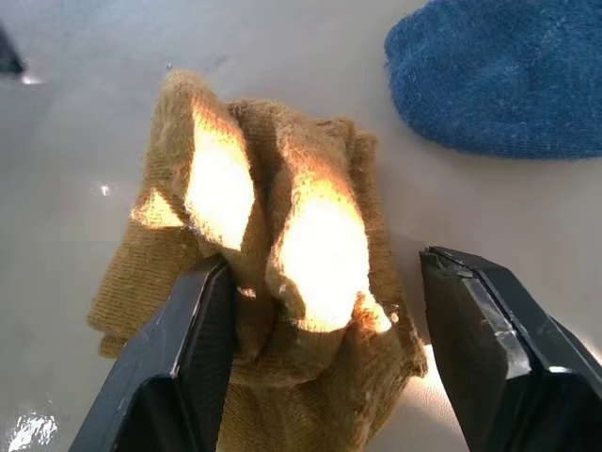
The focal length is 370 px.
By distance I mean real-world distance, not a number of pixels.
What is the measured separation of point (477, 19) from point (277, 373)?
0.118 metres

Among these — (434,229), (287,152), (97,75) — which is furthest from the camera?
(97,75)

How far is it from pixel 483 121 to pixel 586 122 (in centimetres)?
2.6

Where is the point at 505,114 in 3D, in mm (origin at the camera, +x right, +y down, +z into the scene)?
(61, -33, 107)

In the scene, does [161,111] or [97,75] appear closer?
[161,111]

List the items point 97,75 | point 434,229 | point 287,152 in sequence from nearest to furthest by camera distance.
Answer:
1. point 287,152
2. point 434,229
3. point 97,75

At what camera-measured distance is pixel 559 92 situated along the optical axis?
0.341 feet

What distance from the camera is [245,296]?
86mm

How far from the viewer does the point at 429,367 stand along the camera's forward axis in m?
0.095

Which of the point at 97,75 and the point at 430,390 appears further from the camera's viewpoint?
the point at 97,75

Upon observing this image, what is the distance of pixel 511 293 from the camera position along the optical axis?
70mm

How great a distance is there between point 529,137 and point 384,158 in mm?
41

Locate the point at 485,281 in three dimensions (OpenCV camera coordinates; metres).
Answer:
(0.038, 0.011, 0.073)

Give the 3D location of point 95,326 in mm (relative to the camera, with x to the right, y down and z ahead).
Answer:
(-55, 27, 100)

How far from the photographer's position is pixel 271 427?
9.1 centimetres

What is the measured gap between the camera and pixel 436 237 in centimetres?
10.9

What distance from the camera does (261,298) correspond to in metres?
0.086

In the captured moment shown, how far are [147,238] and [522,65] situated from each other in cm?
12.0

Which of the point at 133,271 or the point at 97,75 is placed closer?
the point at 133,271

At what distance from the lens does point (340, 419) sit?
82mm

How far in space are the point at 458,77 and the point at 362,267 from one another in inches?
2.92

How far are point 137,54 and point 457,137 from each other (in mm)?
155

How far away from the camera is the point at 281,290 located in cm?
7.2
